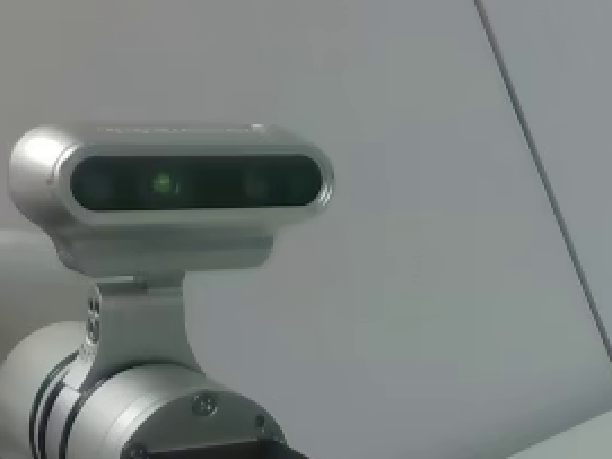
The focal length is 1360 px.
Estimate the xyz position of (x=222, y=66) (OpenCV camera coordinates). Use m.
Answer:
(-0.048, -0.095, 0.815)

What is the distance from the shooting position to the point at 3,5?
79.5 cm

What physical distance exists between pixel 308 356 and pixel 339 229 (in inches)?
3.13

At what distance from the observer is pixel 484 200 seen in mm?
841

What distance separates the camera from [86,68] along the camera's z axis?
803mm

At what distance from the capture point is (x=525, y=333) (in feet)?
2.78

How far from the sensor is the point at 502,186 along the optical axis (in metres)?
0.84

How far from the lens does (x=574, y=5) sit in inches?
33.17

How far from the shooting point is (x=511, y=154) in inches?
33.13

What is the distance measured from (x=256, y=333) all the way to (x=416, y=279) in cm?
10.4

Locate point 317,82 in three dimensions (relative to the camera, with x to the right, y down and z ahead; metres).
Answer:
(0.007, -0.087, 0.823)

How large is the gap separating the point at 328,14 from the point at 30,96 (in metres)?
0.18

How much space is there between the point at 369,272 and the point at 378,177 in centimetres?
5.8

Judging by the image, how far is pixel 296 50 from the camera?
32.32 inches

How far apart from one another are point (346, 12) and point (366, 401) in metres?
0.23

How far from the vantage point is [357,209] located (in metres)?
0.83

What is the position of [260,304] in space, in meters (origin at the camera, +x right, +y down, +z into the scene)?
(-0.027, 0.045, 0.825)

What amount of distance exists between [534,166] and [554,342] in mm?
111
